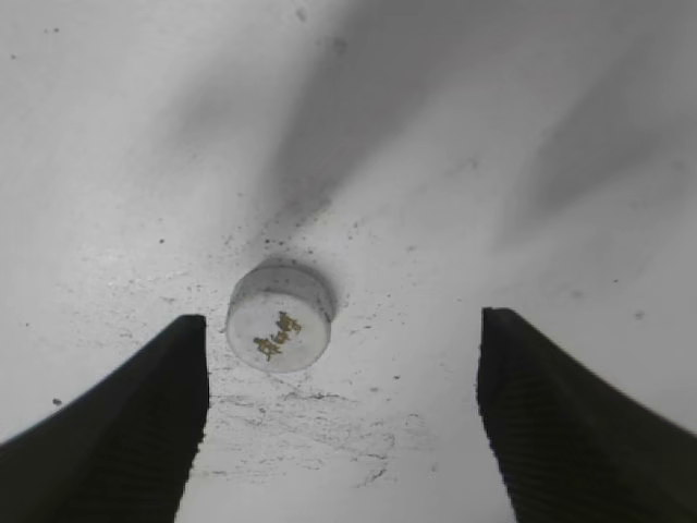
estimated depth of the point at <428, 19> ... 4.5 inches.
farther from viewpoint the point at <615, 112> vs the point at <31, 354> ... The point at <31, 354>.
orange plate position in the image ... Not in view.
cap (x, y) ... <280, 318>
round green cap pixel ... Not found.
